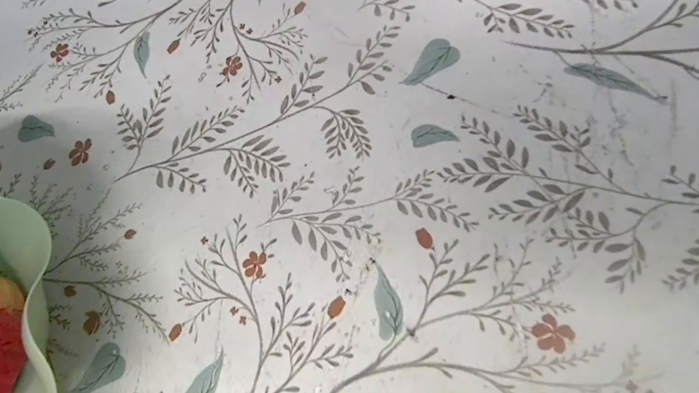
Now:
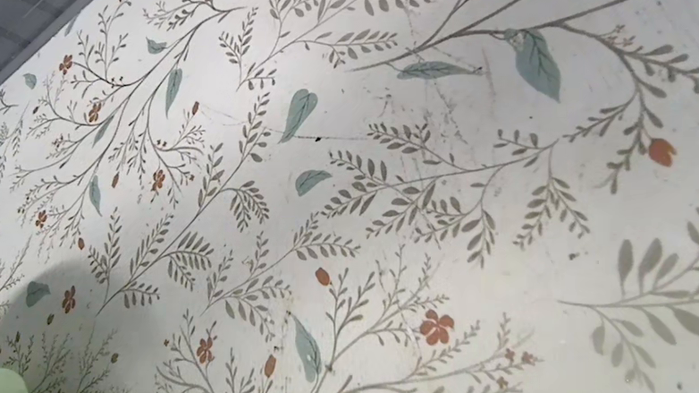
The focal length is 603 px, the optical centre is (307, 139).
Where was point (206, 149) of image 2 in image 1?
[303, 56]
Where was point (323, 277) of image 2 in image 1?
[424, 239]
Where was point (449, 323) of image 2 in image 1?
[568, 334]
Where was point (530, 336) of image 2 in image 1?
[660, 376]
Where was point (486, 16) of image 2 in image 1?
[684, 49]
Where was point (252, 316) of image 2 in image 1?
[325, 249]
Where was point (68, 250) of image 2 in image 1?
[91, 98]
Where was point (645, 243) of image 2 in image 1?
out of view
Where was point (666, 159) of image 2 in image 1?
out of view
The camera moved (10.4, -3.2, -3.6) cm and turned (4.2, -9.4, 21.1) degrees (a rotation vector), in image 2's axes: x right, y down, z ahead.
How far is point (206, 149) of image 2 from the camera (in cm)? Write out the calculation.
In image 1: (303, 56)
Lens distortion: small
With the camera's turn undone = (303, 56) rotated by (-4.2, 9.4, -21.1) degrees = (378, 88)
Disparity in x = 378 − 206 = 172 px
Pixels from centre = 378 − 307 = 71 px
Depth = (focal length × move right − pixels from centre × move ahead) ÷ disparity = (603 × 10.4 − 71 × (-3.6)) ÷ 172 = (6271.2 − (-255.6)) ÷ 172 = 6526.8 ÷ 172 = 37.9 cm
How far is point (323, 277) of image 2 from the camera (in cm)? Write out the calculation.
In image 1: (424, 239)
Lens distortion: small, but non-square pixels can throw off triangulation
Depth by eye ≈ 29.5 cm
